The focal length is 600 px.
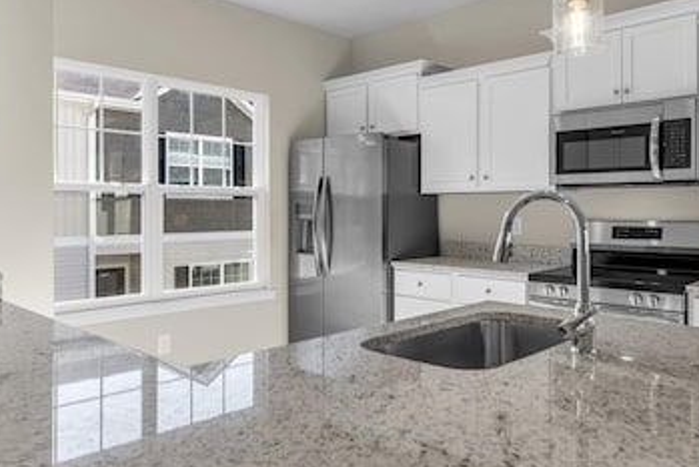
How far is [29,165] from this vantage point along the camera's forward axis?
226 cm

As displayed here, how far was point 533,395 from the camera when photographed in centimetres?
104

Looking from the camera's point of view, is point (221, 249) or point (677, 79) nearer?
point (677, 79)

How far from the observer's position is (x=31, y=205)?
7.43 ft

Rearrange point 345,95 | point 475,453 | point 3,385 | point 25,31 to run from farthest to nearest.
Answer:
point 345,95 > point 25,31 > point 3,385 > point 475,453

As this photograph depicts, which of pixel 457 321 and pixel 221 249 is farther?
pixel 221 249

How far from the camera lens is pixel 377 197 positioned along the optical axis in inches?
154

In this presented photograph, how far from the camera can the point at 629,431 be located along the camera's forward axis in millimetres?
885

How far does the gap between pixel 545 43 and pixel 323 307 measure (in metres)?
2.25

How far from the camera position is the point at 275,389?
1.03 meters

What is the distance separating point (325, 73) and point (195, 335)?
227 centimetres

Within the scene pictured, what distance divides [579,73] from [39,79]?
2.69 metres

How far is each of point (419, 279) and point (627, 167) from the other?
4.49ft

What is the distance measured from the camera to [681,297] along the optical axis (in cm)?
274

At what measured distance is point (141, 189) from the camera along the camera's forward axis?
12.3ft

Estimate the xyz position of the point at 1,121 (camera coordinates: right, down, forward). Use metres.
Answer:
(-1.29, -0.41, 2.18)

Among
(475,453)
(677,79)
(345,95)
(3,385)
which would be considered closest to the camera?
(475,453)

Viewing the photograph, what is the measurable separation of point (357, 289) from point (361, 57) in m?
2.02

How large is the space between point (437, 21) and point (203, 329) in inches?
108

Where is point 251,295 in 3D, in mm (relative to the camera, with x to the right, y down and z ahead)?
(-698, 438, 4236)

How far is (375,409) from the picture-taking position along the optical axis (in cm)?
94

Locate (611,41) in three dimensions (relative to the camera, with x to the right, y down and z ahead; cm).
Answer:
(138, -101, 318)

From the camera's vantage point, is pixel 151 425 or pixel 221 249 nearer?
pixel 151 425
